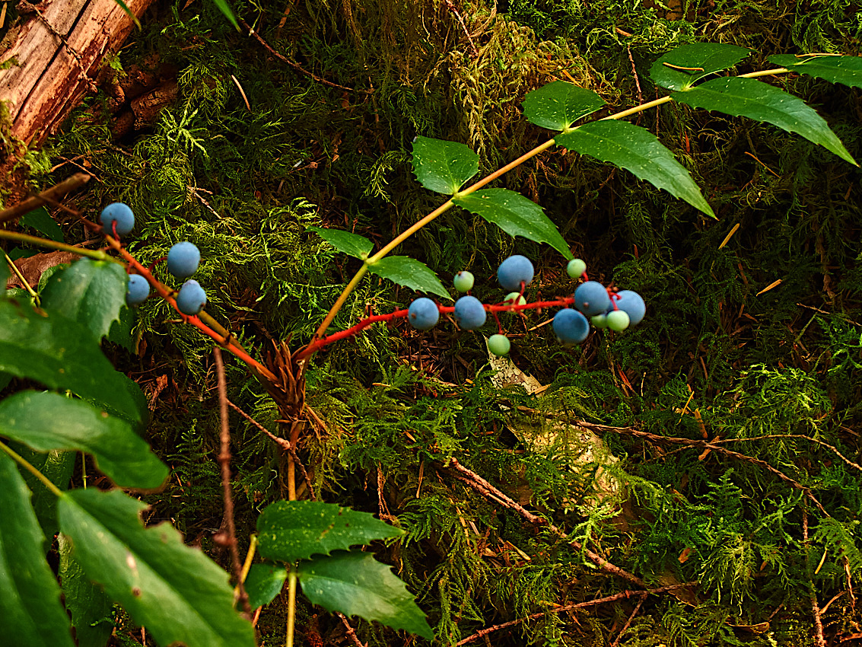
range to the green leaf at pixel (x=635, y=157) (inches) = 10.8
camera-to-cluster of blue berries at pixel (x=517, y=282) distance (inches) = 9.6
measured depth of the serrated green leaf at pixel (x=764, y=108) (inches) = 11.0
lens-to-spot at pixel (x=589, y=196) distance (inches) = 14.0
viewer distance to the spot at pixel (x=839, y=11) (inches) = 13.7
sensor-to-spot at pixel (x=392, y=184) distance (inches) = 14.0
